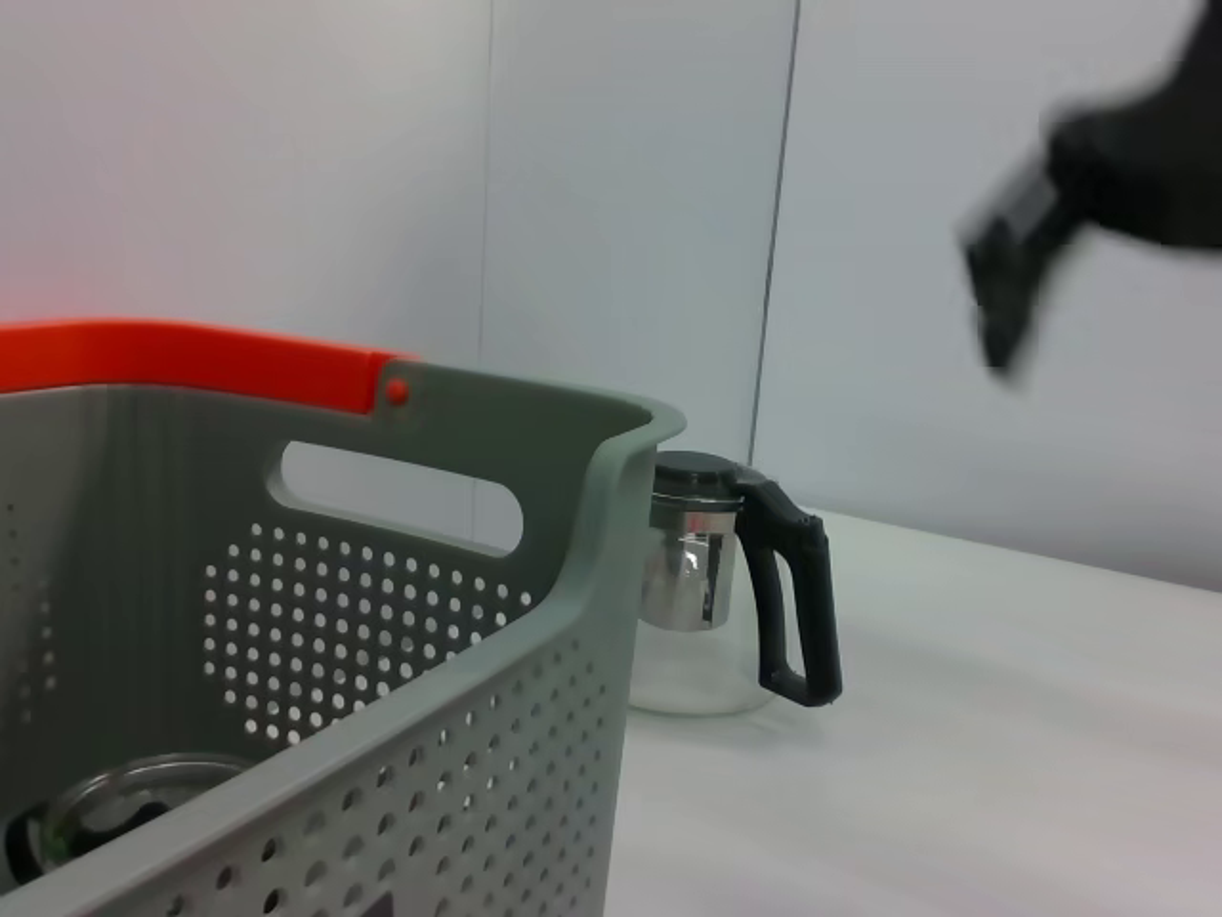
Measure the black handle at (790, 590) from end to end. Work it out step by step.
Physical size ~ 11.0 cm
Opposite edges: (773, 481), (809, 706)
Size in pixels = sqrt((809 - 773)**2 + (706 - 481)**2) = 228 px
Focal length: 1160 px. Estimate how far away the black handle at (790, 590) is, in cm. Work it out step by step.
Depth = focal length * physical size / size in pixels = 1160 * 11.0 / 228 = 56.0 cm
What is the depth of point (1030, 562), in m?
0.885
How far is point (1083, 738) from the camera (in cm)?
60.0
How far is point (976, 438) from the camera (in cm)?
92.9
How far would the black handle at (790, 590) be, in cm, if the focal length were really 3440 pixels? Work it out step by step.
Depth = focal length * physical size / size in pixels = 3440 * 11.0 / 228 = 166.0 cm
